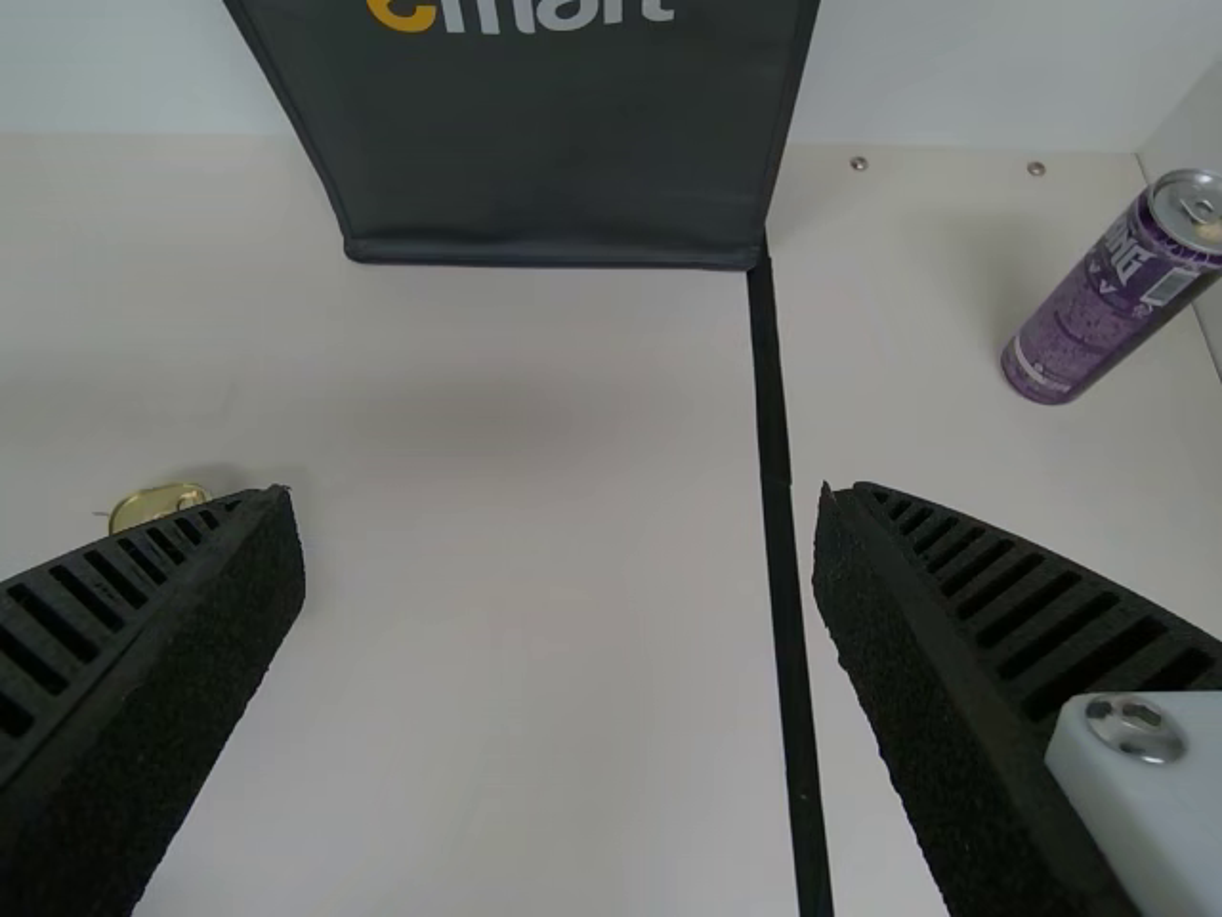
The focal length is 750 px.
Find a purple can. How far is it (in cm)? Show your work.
Location: (1108, 297)
Endpoints: (1088, 252), (1162, 327)
Size in the image = √((1162 - 1088)² + (327 - 252)²) = 105 px
Actual size ≈ 5.7 cm
Depth = focal length × actual size / size in the image = 750 × 5.7 / 105 = 40.7 cm
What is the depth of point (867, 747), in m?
0.41
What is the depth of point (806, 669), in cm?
42.4
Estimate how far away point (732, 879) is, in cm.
38.0
